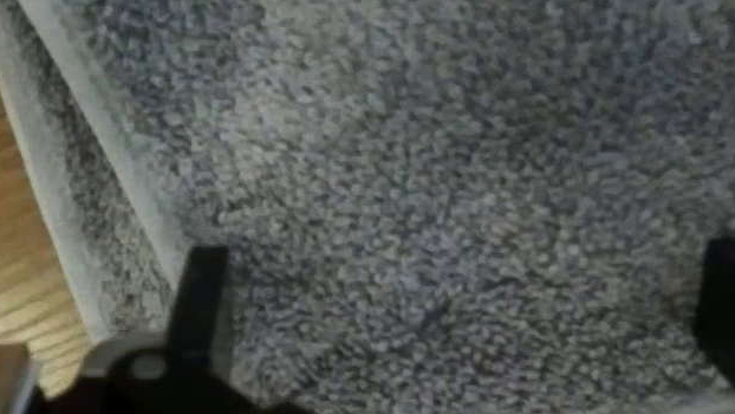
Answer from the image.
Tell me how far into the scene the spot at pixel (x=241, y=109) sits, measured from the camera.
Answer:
In this image, the depth of the spot at pixel (x=241, y=109) is roughly 17.9 centimeters.
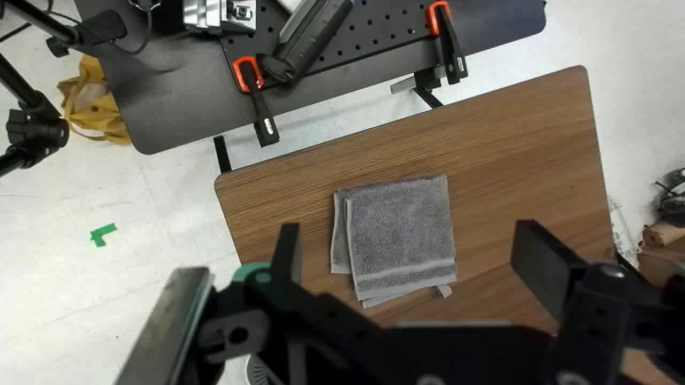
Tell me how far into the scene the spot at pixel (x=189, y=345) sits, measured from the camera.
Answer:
In this image, the depth of the spot at pixel (x=189, y=345) is roughly 8.8 centimeters.
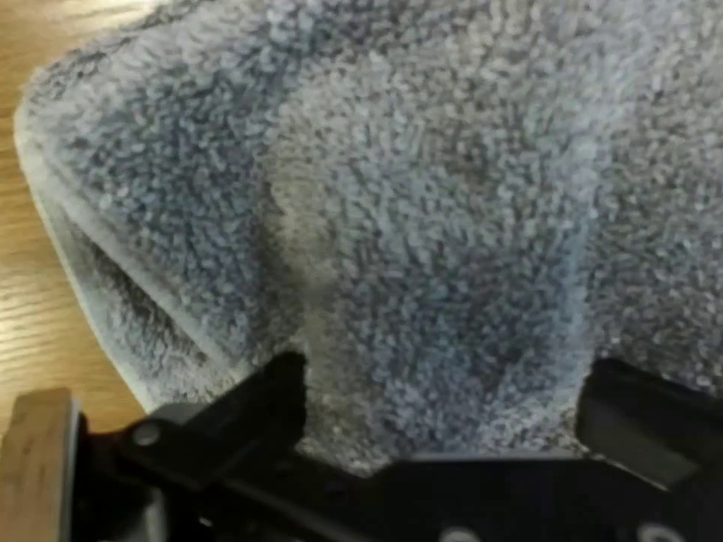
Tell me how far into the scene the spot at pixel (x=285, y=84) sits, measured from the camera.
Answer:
In this image, the depth of the spot at pixel (x=285, y=84) is roughly 13.0 centimeters.
